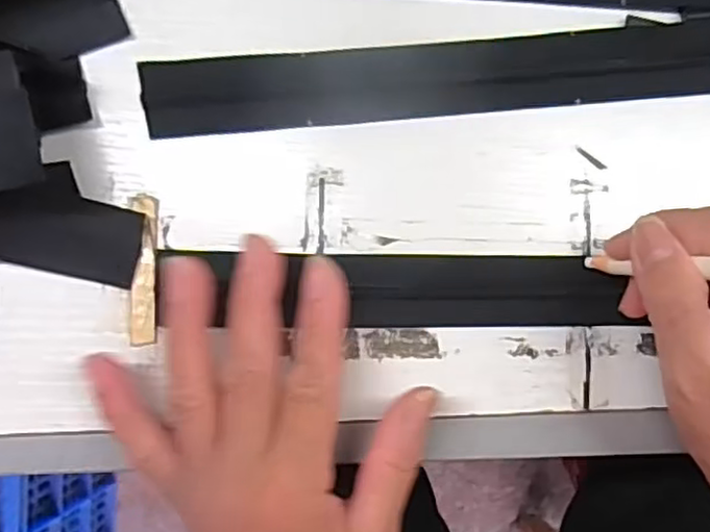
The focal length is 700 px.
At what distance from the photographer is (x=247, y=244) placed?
27.5 cm

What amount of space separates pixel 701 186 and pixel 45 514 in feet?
2.604

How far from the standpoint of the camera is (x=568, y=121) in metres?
0.303

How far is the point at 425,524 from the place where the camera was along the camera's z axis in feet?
1.572

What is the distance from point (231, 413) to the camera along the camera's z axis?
10.34 inches

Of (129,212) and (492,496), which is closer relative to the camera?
(129,212)

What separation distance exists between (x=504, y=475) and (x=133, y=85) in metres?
0.843

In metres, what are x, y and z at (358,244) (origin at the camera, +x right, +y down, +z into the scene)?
(0.003, -0.008, 0.301)

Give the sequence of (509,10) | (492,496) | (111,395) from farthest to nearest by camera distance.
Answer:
(492,496)
(509,10)
(111,395)

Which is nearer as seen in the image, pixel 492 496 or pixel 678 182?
pixel 678 182

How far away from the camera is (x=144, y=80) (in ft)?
1.008

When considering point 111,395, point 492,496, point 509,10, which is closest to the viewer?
point 111,395

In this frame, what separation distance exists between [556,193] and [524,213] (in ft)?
0.055

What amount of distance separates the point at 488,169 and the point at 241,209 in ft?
0.342

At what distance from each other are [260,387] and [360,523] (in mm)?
63

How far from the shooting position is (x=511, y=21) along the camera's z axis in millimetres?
305

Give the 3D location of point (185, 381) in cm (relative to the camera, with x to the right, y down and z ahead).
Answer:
(-5.9, 4.3, 26.7)

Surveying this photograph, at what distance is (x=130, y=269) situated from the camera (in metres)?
0.300

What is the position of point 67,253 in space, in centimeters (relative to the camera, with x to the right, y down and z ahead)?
(-10.9, -0.3, 30.2)

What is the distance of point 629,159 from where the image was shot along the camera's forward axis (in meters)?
0.300

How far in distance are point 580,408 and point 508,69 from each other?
5.95 inches

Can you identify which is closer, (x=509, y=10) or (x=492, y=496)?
(x=509, y=10)

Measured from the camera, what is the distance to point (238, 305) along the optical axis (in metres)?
0.271
